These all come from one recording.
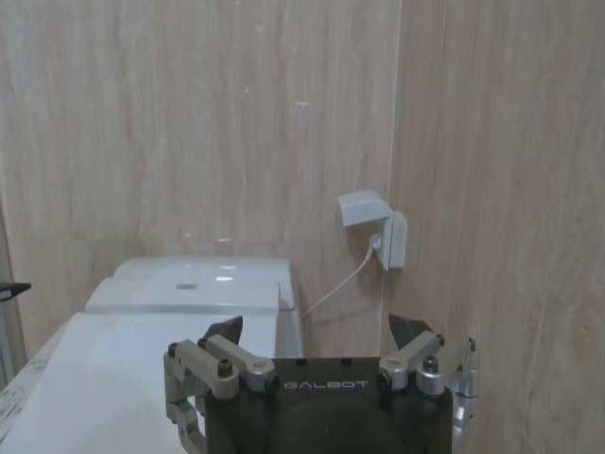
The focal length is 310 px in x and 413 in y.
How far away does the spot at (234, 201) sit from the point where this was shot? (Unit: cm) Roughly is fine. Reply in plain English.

It's roughly 85cm from the lens.

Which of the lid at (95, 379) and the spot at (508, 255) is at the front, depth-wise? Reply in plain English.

The nearer one is the spot at (508, 255).

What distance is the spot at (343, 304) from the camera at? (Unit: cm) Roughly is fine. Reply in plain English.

91cm.

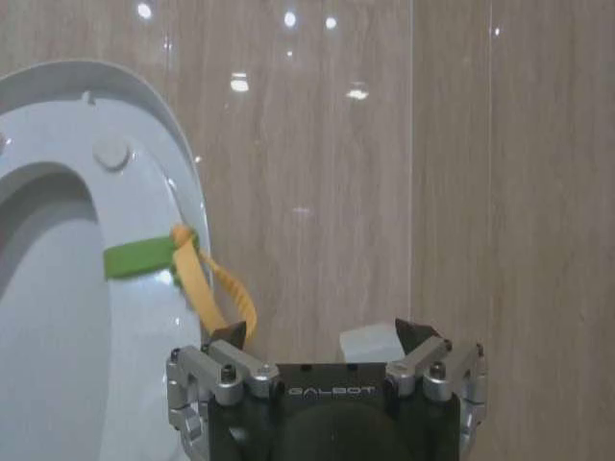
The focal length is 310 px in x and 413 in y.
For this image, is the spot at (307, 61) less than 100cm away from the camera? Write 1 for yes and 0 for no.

1

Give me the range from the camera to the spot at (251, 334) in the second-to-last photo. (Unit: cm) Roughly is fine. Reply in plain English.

I'd say 54cm.

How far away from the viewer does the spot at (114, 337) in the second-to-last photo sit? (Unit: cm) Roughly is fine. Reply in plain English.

That's 53cm.

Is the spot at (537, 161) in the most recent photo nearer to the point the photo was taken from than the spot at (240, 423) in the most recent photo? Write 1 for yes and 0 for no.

0

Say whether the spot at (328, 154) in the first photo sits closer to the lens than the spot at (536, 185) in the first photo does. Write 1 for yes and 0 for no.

0

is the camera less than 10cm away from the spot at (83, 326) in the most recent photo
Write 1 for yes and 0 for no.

0

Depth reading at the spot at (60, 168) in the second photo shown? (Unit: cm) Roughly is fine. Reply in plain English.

I'd estimate 31cm.

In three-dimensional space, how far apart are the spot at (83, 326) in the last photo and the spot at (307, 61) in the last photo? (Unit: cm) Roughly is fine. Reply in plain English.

I get 50cm.

